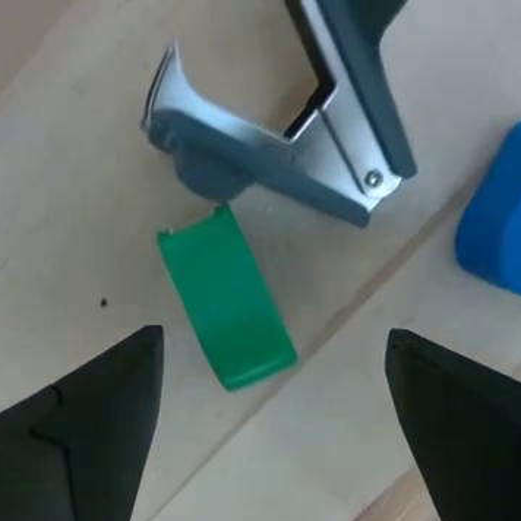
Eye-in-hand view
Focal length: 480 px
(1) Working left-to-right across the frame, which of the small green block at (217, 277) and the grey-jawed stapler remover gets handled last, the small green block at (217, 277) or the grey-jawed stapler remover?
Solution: The grey-jawed stapler remover.
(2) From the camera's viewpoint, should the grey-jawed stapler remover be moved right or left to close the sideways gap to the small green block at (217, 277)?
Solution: Left.
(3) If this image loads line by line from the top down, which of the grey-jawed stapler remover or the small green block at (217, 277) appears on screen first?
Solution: The grey-jawed stapler remover.
